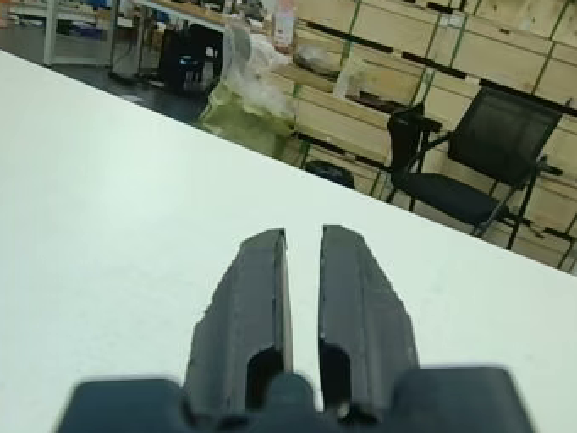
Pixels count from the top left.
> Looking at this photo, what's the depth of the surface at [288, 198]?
0.57m
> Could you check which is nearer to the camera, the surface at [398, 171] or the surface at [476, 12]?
the surface at [398, 171]
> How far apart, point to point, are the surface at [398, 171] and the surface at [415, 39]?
0.97m
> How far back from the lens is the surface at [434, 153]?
2.64m
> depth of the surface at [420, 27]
2.91m
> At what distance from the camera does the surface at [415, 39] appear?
2.94m
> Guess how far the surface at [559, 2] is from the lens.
2.63m
